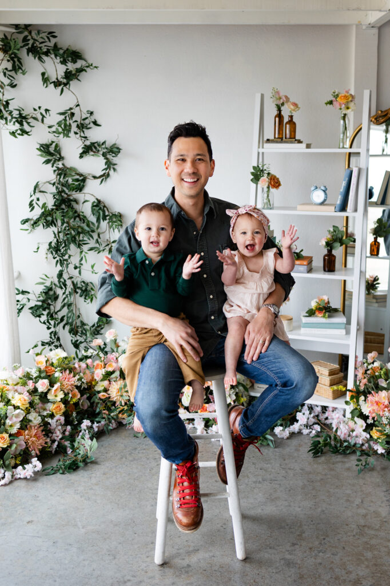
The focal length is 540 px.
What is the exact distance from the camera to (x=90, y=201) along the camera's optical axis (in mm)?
3797

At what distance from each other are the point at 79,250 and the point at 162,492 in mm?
2246

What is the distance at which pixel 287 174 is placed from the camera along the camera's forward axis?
3.59 meters

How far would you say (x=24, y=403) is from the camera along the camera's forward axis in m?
2.90

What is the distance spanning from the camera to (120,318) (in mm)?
2033

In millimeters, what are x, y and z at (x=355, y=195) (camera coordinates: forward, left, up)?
(3074, -913, 555)

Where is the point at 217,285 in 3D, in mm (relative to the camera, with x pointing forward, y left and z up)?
(2227, -91, 32)

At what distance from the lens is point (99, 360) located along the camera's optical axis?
382 cm

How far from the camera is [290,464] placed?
9.37ft

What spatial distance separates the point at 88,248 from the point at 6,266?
2.23 ft

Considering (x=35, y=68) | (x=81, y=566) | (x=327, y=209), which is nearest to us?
(x=81, y=566)

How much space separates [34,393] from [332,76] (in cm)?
269

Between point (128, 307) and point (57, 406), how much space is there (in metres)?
1.32

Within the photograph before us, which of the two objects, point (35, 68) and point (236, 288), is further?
point (35, 68)

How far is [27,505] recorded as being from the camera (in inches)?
99.0

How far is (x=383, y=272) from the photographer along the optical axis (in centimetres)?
356

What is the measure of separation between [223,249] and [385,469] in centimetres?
149

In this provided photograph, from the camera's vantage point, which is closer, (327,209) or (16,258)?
(327,209)

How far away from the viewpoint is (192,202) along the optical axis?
2.20 meters

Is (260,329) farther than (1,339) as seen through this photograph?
No

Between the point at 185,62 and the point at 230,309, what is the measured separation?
2.09 metres

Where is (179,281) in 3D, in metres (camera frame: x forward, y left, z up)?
(2.01, 0.06, 0.04)

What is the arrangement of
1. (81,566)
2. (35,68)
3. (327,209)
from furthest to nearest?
(35,68) > (327,209) > (81,566)
